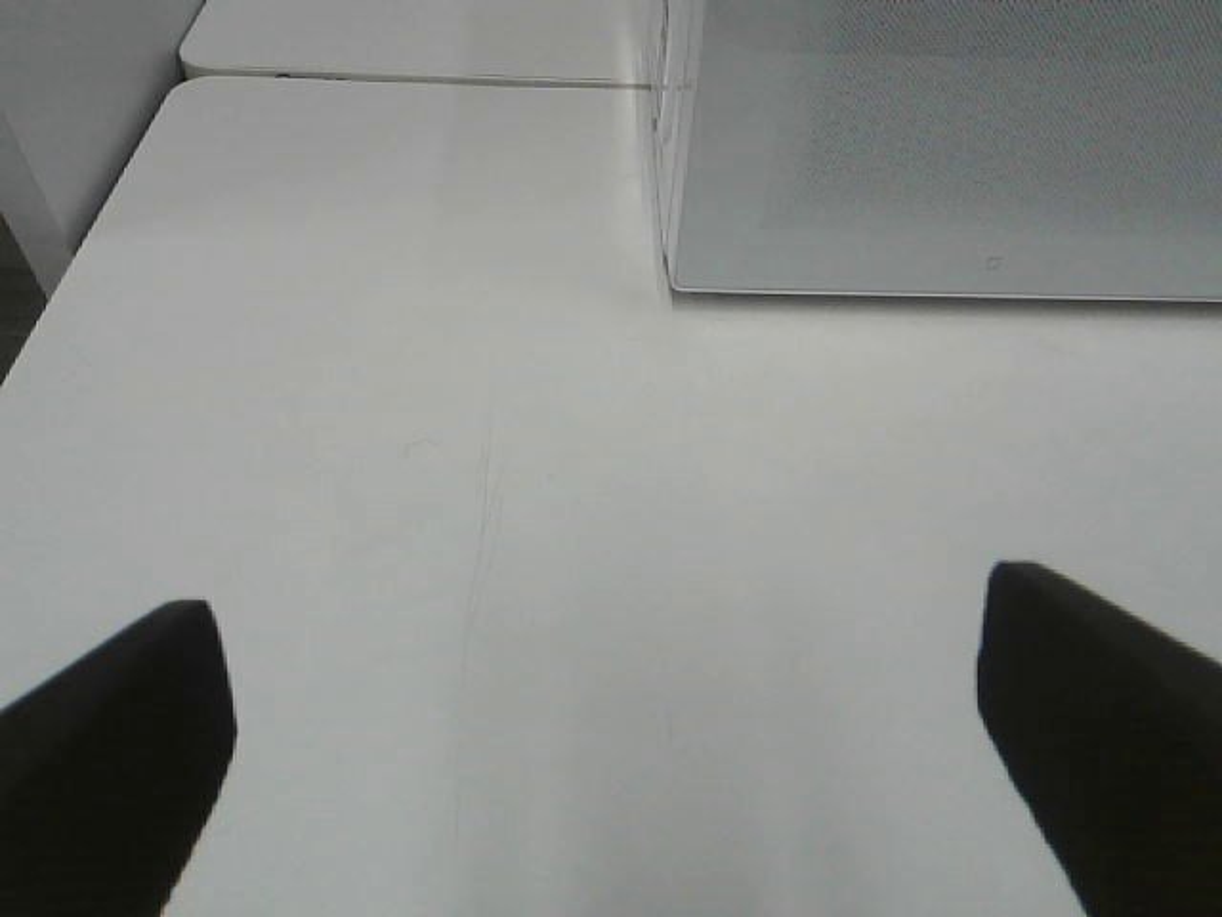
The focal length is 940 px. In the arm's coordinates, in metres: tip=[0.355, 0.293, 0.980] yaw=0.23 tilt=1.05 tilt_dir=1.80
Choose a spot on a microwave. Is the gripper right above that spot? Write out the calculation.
Microwave: at (955, 155)
Where the gripper would land: below the picture
Offset right in the picture ≈ 0.176 m
Offset up in the picture ≈ 0.338 m
Picture right, in the arm's axes = (cos(yaw), sin(yaw)) = (cos(0.23), sin(0.23)) = (0.974, 0.228)
Picture up, in the arm's axes = (-sin(yaw), cos(yaw)) = (-0.228, 0.974)
Move = offset right × picture right + offset up × picture up = 0.176 × (0.974, 0.228) + 0.338 × (-0.228, 0.974) = (0.094, 0.369) m
Goal = tip + move = (0.355, 0.293) + (0.094, 0.369) = (0.449, 0.662) m
Distance to move = √(0.094² + 0.369²) = 0.381 m
Lined up (within 0.02 m)? 0.381 ≥ 0.02, so no
